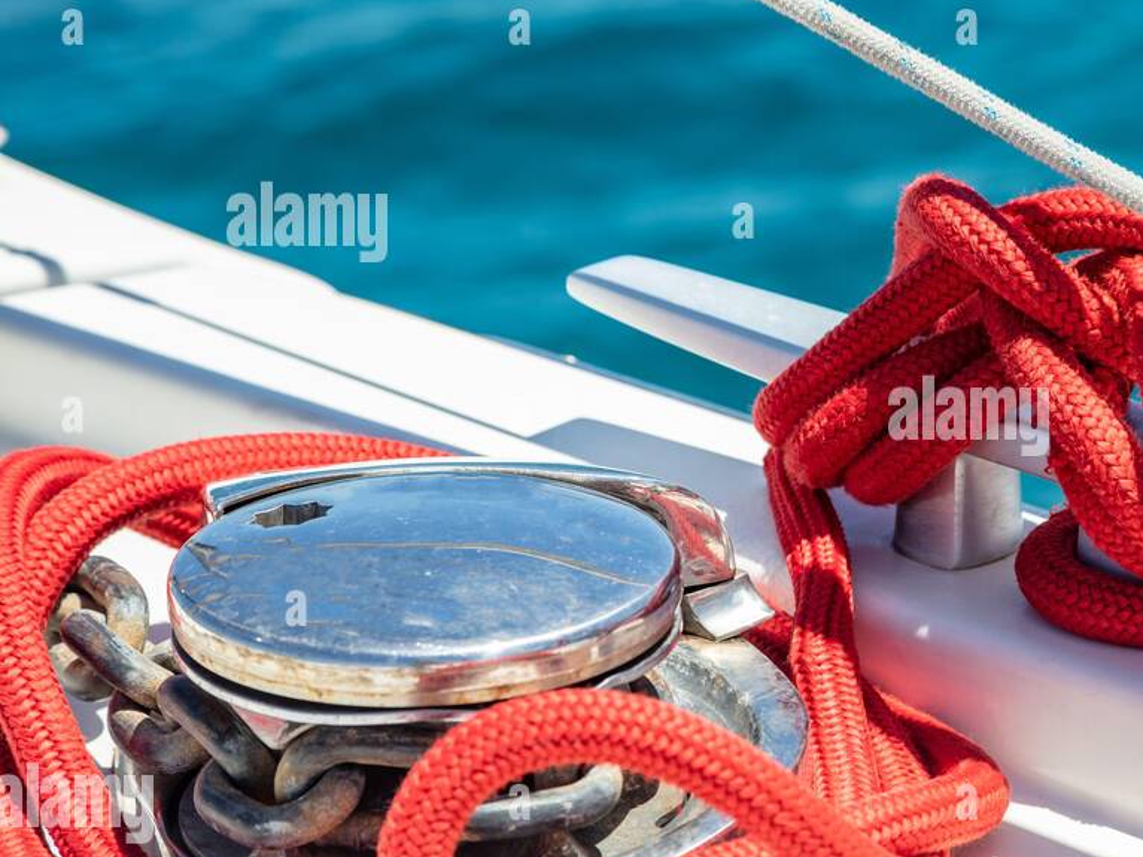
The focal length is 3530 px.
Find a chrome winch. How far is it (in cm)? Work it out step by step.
Position in the image: (418, 658)
Edge pixels: (75, 687), (772, 611)
Size in pixels = √((772 - 75)² + (687 - 611)²) = 701 px
Actual size ≈ 18.6 cm
Depth = focal length × actual size / size in pixels = 3530 × 18.6 / 701 = 93.7 cm
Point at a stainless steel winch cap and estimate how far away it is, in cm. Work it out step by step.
Position in the image: (425, 586)
Edge pixels: (169, 598), (680, 574)
Size in pixels = √((680 - 169)² + (598 - 574)²) = 512 px
Actual size ≈ 13.4 cm
Depth = focal length × actual size / size in pixels = 3530 × 13.4 / 512 = 92.4 cm
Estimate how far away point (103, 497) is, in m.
1.032
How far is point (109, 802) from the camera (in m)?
0.961
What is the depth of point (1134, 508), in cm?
99.6
